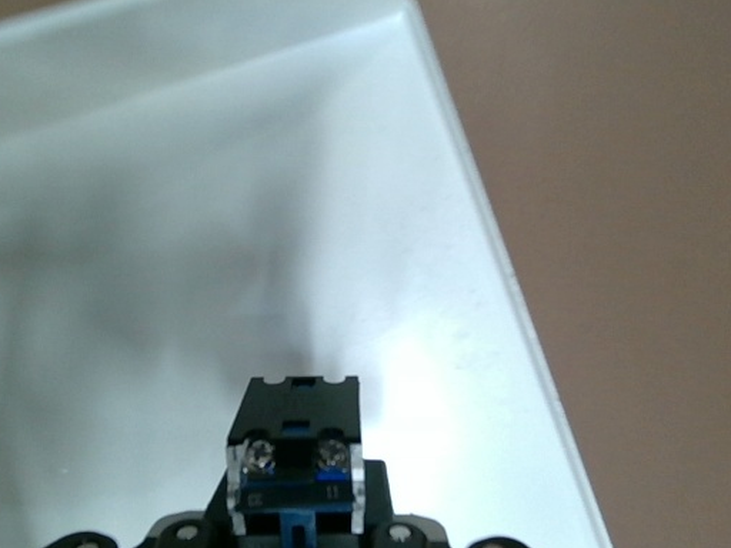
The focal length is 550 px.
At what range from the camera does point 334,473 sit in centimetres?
12.2

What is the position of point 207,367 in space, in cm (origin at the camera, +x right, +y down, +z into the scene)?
(-6.1, 3.6, 21.0)

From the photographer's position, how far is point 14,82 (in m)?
0.201

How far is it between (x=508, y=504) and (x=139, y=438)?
147 millimetres

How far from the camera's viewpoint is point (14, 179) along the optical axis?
0.683 ft

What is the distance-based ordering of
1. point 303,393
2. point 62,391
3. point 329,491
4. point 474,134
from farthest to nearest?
point 474,134, point 62,391, point 303,393, point 329,491

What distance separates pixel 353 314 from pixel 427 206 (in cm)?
5.2

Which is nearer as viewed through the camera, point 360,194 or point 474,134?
point 360,194

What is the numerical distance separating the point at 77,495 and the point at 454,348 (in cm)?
15.6

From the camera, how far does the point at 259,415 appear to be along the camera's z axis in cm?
13.3

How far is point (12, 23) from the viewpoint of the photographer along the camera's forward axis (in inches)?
8.55

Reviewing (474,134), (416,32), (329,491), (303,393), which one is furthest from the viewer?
(474,134)

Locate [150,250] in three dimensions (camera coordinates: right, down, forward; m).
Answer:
(-0.083, -0.009, 0.211)

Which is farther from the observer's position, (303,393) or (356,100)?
(356,100)

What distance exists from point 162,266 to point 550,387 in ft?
0.538

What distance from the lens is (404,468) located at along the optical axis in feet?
0.704

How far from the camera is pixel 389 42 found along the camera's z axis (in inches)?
8.86

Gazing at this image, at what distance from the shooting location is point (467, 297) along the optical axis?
223mm

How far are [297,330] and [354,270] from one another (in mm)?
32

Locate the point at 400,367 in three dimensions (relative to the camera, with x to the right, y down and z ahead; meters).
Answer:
(0.014, 0.037, 0.217)

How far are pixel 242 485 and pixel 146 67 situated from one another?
6.53 inches

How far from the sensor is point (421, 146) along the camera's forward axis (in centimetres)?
22.4

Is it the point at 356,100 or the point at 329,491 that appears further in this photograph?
the point at 356,100
